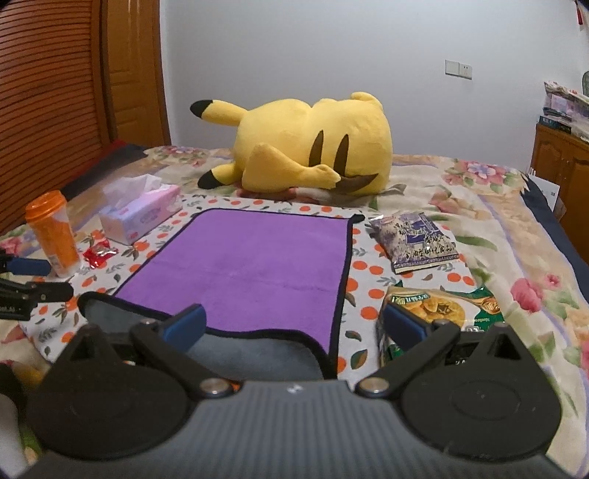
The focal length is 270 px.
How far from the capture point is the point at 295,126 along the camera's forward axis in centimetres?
57.1

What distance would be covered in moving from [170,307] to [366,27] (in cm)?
164.2

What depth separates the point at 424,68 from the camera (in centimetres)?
118.6

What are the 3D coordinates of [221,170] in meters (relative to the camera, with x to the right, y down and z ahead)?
(-0.202, -0.192, 0.697)

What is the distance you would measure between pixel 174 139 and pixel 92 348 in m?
2.164

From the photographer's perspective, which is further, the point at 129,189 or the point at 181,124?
the point at 181,124

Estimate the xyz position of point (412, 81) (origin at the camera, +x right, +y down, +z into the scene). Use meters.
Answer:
(0.656, -0.908, 1.251)

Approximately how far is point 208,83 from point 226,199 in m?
1.465

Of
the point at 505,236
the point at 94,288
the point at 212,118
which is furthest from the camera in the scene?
the point at 212,118

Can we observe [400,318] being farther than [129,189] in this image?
No

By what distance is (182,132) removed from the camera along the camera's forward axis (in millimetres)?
1811

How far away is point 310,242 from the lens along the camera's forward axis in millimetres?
414

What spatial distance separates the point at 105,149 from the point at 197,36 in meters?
1.209

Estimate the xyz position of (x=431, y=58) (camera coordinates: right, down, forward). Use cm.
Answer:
(76.3, -103.7, 113.6)

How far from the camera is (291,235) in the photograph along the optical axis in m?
0.436

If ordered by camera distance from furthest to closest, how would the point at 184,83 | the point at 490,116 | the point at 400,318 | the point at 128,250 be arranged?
1. the point at 184,83
2. the point at 490,116
3. the point at 128,250
4. the point at 400,318

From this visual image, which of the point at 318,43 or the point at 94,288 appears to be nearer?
the point at 94,288

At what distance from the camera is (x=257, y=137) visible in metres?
0.575

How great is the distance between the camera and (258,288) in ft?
1.080

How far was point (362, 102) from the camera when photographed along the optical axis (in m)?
0.554

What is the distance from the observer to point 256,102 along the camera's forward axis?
1.570 m

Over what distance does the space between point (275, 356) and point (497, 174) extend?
893 mm

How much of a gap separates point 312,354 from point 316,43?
164.3cm
